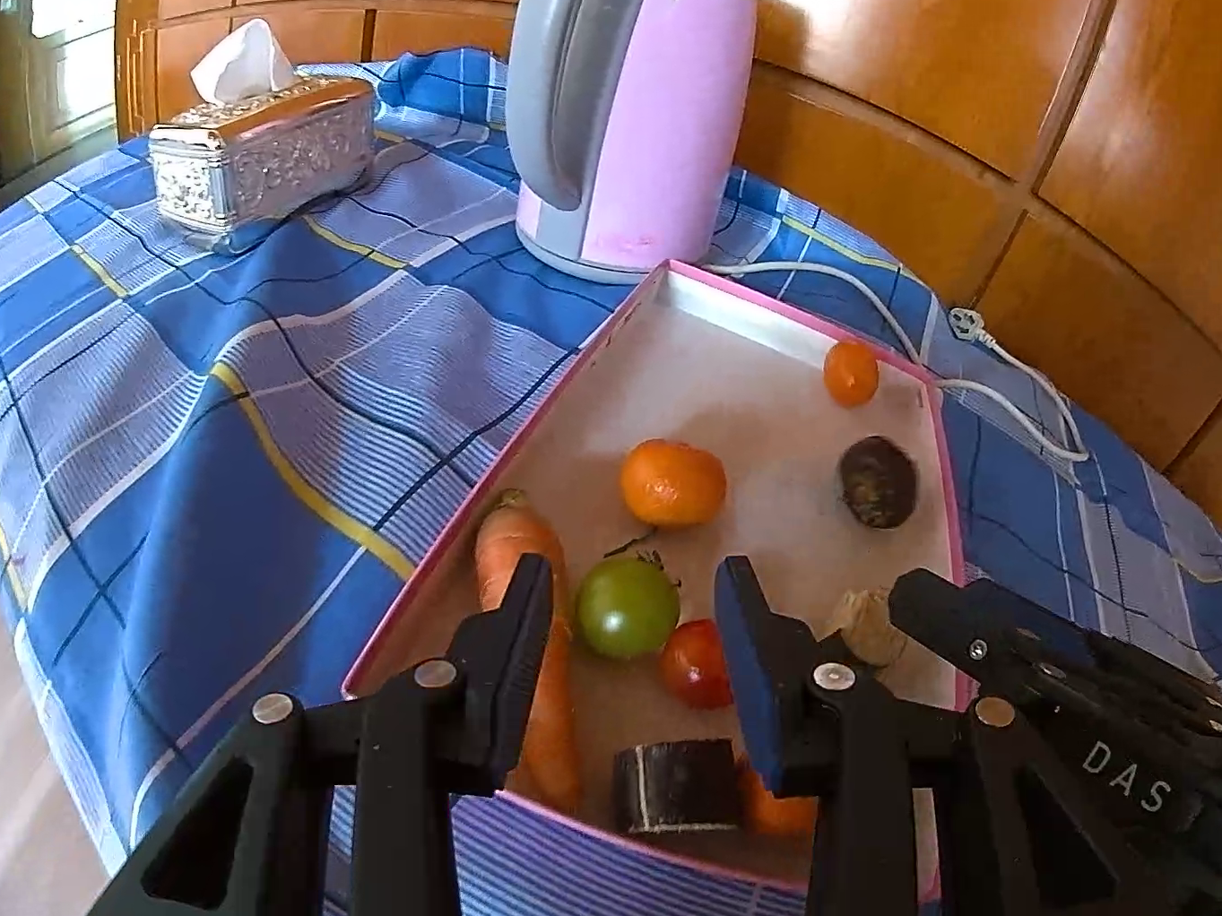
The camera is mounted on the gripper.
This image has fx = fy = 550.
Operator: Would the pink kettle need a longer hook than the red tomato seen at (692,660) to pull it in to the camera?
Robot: Yes.
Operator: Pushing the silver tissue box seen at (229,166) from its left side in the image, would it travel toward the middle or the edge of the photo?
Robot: The middle.
